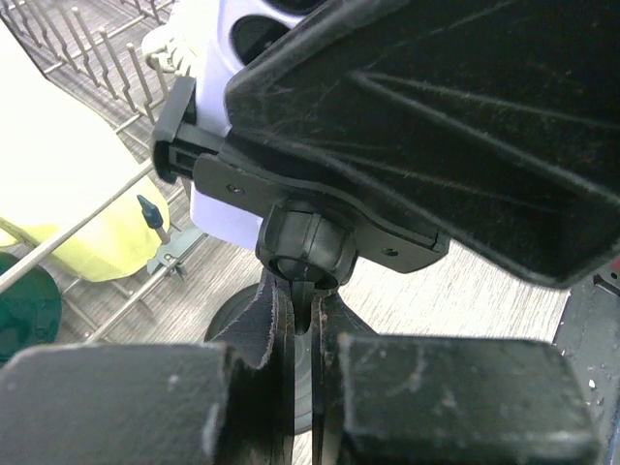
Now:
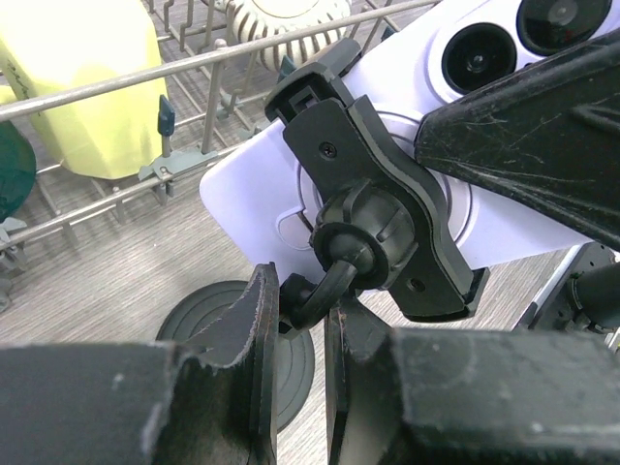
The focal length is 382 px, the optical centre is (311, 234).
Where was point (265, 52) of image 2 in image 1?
hidden
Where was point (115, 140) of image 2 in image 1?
[117, 244]
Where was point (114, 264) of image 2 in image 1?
hidden
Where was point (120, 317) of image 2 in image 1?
hidden
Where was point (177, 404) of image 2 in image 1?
on the gripper
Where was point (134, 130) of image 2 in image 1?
[129, 228]
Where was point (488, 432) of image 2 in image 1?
on the gripper
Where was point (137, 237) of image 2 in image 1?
[171, 317]
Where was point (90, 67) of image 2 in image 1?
[66, 196]
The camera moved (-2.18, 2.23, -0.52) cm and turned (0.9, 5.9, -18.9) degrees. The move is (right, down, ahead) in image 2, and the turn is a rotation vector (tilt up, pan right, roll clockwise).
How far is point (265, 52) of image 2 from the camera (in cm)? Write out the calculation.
In image 1: hidden, so can't triangulate
Depth ≈ 29.2 cm
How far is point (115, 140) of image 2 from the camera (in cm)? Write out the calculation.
In image 1: (117, 244)
Lens distortion: small
Corrected for the turn = (117, 244) rotated by (-0.9, -5.9, 18.9) degrees = (72, 177)
Shift in x = 72 − 115 = -43 px
Pixels from centre = 72 − 311 = -239 px
Depth = (focal length × move right − pixels from centre × move ahead) ÷ shift = (382 × (-2.18) − (-239) × (-0.52)) ÷ (-43) = (-832.76 − 124.28) ÷ (-43) = -957.04 ÷ (-43) = 22.3 cm
